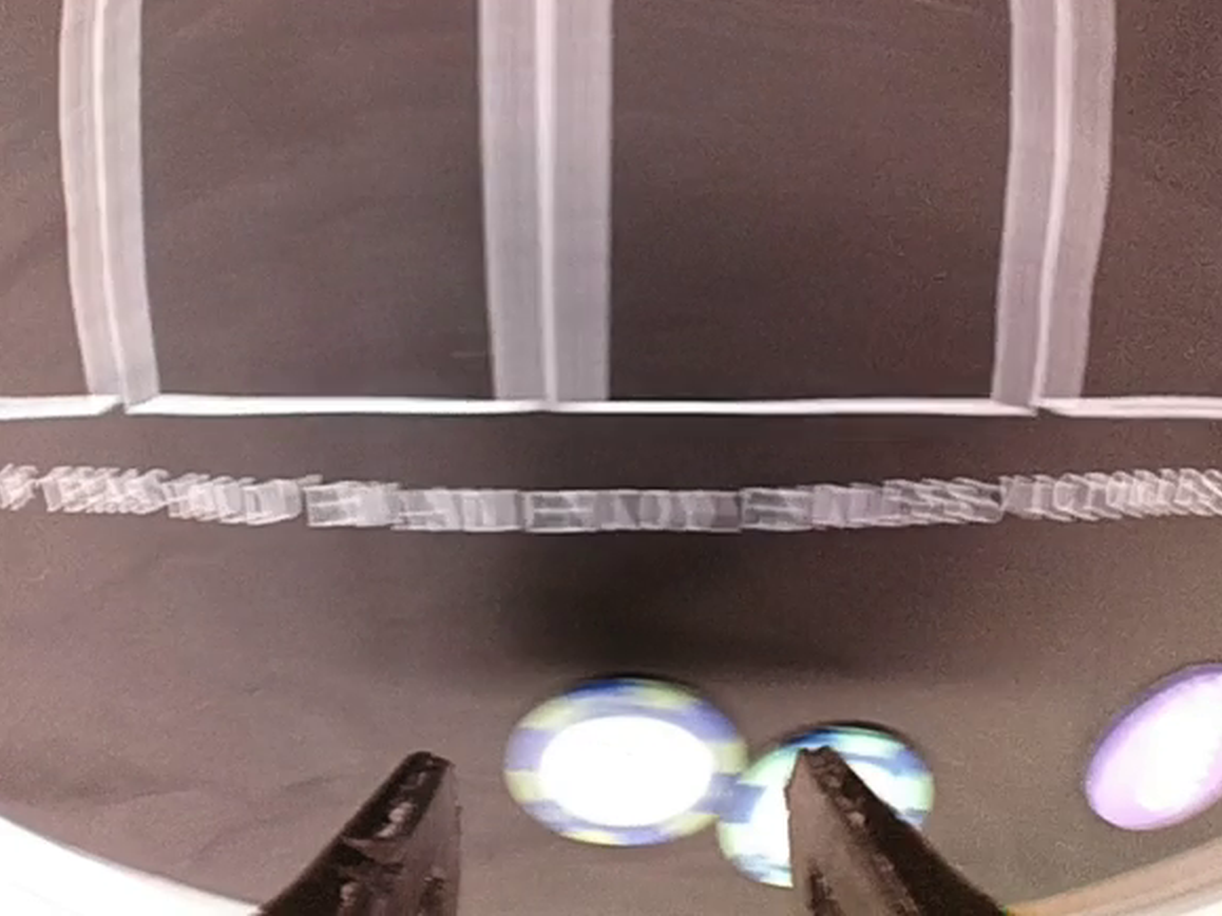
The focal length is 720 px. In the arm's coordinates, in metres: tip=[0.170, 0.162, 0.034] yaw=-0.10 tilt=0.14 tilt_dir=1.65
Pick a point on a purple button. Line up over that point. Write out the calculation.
Purple button: at (1189, 741)
Going straight down, the gripper lands at: (625, 681)
Offset right in the image: about 0.129 m
Offset up in the image: about -0.030 m
Image right, in the arm's axes = (cos(yaw), sin(yaw)) = (cos(-0.10), sin(-0.10)) = (0.995, -0.100)
Image up, in the arm's axes = (-sin(yaw), cos(yaw)) = (0.100, 0.995)
Move = offset right * image right + offset up * image up = 0.129 * (0.995, -0.100) + (-0.030) * (0.100, 0.995) = (0.125, -0.043) m
New position = tip + move = (0.170, 0.162) + (0.125, -0.043) = (0.295, 0.119) m
Distance to move = sqrt(0.125^2 + (-0.043)^2) = 0.132 m
Already lined up (within 0.02 m)? 0.132 >= 0.02, so no
